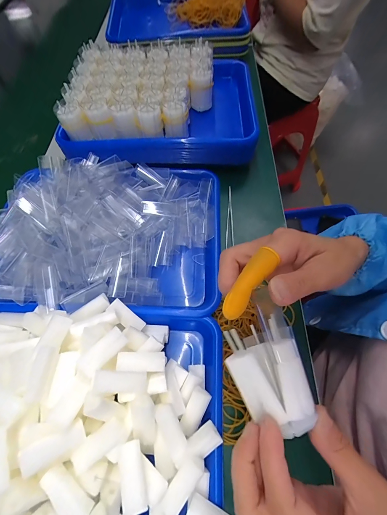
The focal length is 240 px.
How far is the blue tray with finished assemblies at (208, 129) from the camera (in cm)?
42.7
